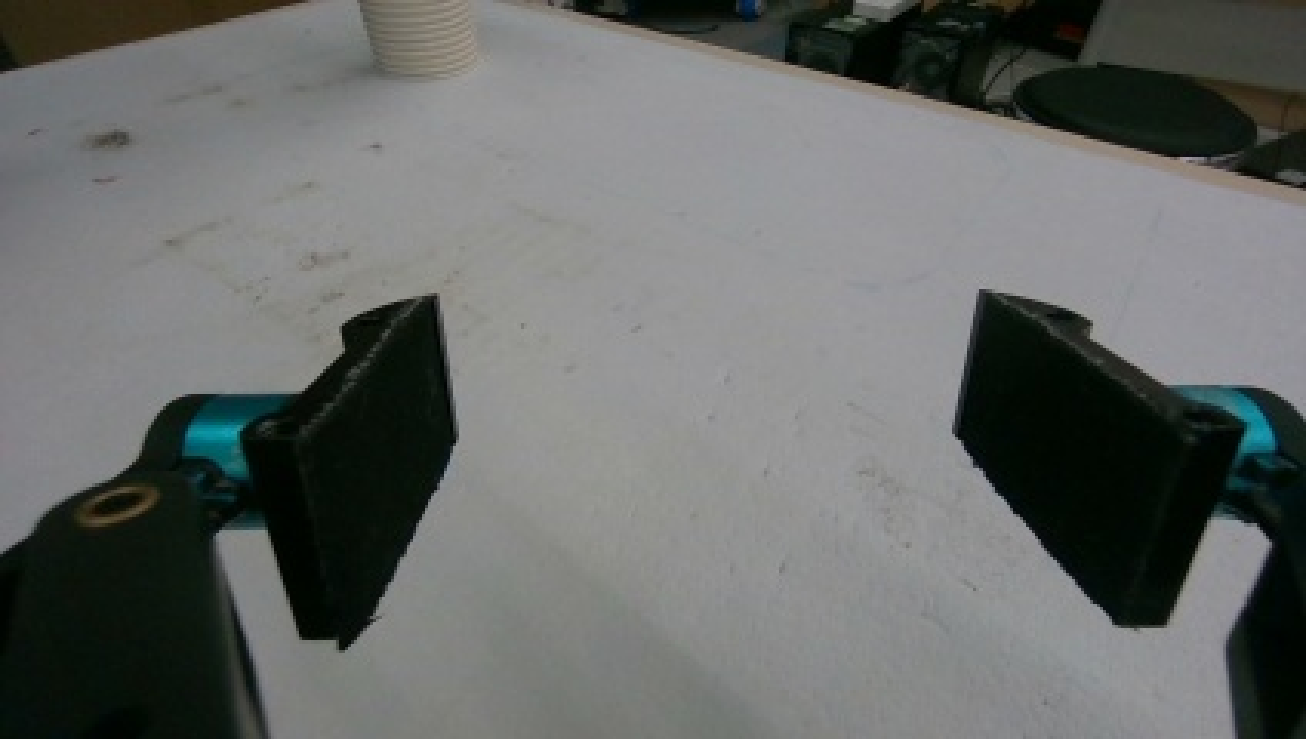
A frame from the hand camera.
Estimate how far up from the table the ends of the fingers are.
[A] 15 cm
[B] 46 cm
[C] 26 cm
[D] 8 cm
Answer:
D
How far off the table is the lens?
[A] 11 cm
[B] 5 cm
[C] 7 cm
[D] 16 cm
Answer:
D
